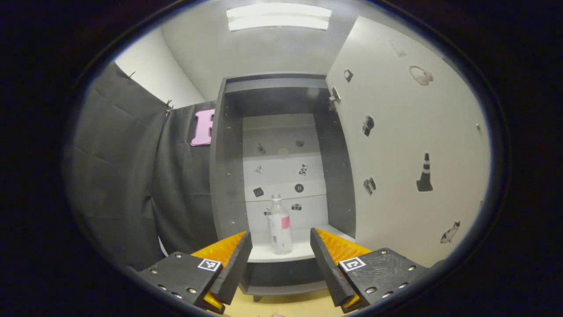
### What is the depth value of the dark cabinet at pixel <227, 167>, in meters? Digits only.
0.399

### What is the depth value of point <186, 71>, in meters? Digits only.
1.511

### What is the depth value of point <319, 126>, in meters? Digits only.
0.622

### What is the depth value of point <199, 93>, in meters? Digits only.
2.180

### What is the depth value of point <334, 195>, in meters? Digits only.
0.500

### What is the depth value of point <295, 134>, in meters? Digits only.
0.686

